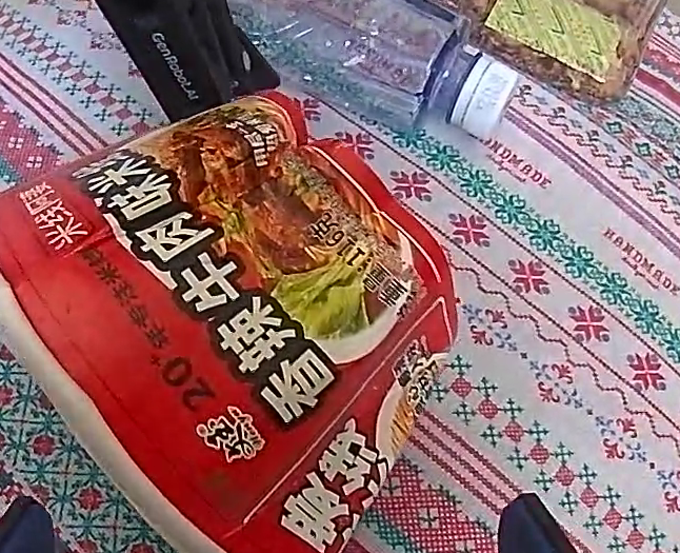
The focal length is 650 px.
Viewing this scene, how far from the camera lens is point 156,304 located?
0.12 m

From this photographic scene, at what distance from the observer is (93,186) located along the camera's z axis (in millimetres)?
127

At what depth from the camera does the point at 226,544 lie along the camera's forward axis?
0.11 meters

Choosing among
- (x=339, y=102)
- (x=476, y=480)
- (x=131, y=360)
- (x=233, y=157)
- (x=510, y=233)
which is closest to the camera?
(x=131, y=360)

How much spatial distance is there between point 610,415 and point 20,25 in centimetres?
30.7

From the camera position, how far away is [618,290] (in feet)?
0.78

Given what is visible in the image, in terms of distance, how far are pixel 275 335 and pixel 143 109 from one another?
162mm

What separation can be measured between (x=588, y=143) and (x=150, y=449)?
0.778ft

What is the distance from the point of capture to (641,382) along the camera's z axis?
21.4 centimetres

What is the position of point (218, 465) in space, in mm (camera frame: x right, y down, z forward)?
(-22, 35, 115)

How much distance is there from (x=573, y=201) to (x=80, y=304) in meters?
0.21

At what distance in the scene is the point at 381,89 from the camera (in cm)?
26.7

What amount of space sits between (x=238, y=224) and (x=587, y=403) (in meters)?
0.14

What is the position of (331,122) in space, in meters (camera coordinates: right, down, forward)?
(-0.003, -0.063, 0.262)

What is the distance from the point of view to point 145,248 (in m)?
0.12

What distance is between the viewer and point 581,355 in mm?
217

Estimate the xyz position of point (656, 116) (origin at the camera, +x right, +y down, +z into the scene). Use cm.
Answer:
(16.9, -8.7, 30.9)

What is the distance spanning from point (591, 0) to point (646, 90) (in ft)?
0.22

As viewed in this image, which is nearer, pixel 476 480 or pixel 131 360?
pixel 131 360

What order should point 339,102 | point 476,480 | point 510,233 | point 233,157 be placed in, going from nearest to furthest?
1. point 233,157
2. point 476,480
3. point 510,233
4. point 339,102

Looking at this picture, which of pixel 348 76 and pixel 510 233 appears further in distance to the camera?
pixel 348 76

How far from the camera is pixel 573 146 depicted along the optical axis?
0.889 feet
